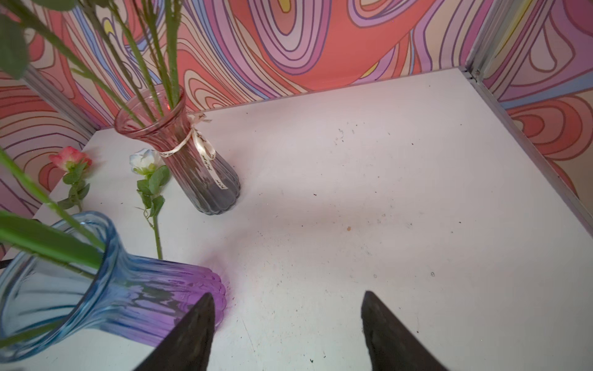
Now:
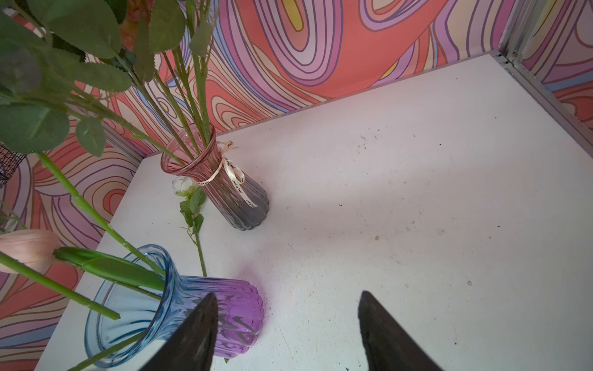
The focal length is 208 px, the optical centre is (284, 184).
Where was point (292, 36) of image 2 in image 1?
[278, 18]
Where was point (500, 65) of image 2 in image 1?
[467, 80]
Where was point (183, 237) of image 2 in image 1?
[138, 220]
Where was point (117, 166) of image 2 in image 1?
[61, 136]
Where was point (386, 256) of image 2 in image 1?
[357, 246]
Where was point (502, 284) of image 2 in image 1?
[460, 275]
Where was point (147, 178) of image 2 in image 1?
[99, 152]
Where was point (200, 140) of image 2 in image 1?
[166, 104]
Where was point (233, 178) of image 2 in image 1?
[203, 152]
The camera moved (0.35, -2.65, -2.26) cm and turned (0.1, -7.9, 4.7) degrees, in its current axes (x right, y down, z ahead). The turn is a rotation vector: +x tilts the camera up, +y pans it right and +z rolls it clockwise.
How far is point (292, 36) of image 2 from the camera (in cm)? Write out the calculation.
Same point in image 1: (278, 18)
Lens distortion: small, but non-square pixels can throw off triangulation
Depth by eye: about 50.9 cm
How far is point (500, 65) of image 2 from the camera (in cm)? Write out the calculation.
Same point in image 1: (467, 80)
Lens distortion: small, but non-square pixels can throw off triangulation
Depth by eye: about 44.5 cm
